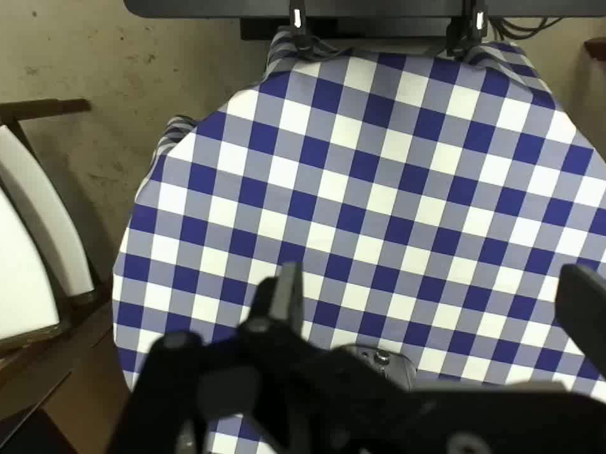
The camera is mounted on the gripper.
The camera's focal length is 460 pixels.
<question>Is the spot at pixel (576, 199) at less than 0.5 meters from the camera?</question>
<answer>No</answer>
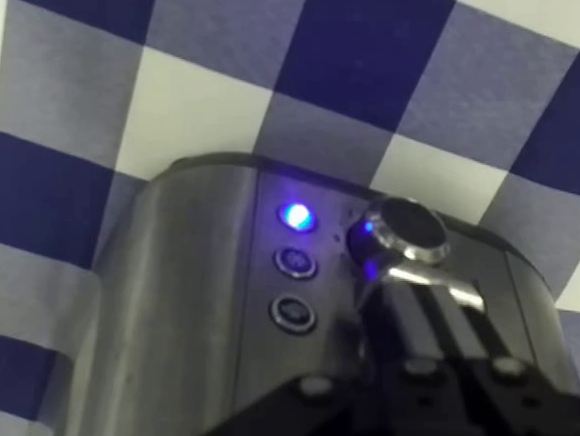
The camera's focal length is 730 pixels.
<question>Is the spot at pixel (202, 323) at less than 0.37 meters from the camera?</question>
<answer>Yes</answer>
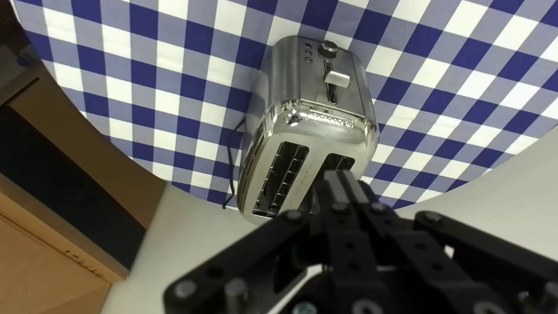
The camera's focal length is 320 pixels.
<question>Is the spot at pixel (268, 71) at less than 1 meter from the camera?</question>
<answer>Yes</answer>
